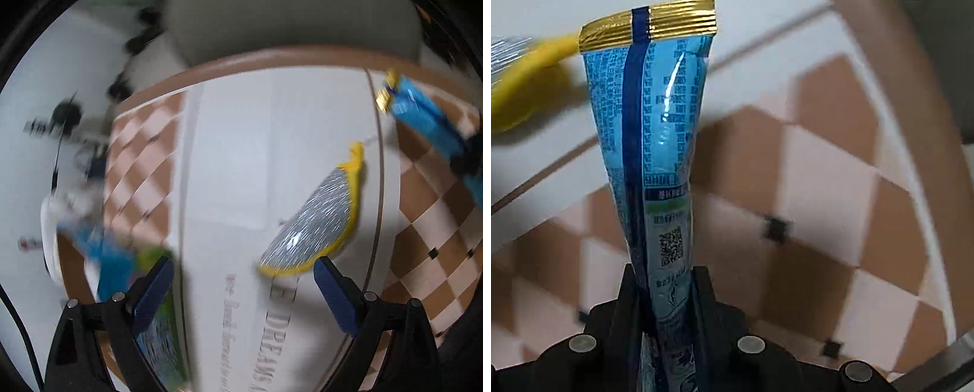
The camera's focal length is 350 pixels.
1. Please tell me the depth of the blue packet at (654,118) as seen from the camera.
7.4 centimetres.
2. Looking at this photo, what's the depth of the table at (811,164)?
15.0 centimetres.
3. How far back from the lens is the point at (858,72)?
14.2 centimetres.
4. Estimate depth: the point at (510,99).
13.7 centimetres.
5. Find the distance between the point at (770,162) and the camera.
15.0 centimetres.
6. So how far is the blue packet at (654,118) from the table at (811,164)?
9.2 centimetres.
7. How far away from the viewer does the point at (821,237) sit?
15.7 centimetres.
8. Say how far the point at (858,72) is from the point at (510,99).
16.0 centimetres.
